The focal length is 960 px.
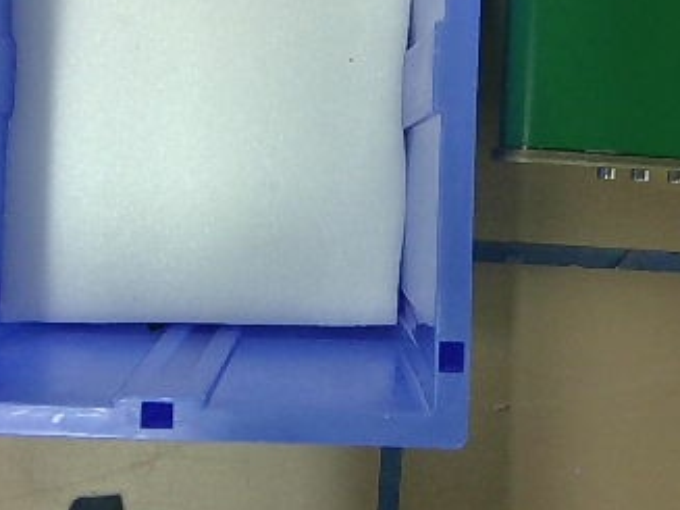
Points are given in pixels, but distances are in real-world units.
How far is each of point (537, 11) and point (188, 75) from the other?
14.9 centimetres

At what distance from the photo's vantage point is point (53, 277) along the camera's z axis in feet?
1.354

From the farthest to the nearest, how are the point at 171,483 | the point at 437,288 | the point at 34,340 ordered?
the point at 171,483, the point at 34,340, the point at 437,288

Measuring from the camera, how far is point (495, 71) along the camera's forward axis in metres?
0.423

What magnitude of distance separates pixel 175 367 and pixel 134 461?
0.393 feet

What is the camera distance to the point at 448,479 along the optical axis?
18.05 inches

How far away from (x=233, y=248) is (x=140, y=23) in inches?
4.11

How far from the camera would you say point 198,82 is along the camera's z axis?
0.408m

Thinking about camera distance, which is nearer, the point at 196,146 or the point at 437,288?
the point at 437,288

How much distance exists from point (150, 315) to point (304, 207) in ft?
0.264

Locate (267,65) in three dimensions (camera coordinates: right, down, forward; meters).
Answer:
(-0.031, -0.081, 0.408)

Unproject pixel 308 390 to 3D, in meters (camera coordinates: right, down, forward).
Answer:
(-0.011, 0.046, 0.338)

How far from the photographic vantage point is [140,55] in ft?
1.333

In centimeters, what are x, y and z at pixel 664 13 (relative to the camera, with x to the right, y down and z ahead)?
(12.8, -9.5, 37.2)

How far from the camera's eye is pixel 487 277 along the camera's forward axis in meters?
0.450

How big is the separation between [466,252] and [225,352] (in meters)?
0.119

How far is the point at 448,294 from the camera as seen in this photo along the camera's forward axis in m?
0.312

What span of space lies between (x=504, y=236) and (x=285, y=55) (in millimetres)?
132

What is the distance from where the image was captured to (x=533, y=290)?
0.450 meters

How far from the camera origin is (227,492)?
1.503 feet

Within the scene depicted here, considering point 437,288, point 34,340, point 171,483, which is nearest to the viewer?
point 437,288

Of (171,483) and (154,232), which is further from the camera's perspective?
(171,483)
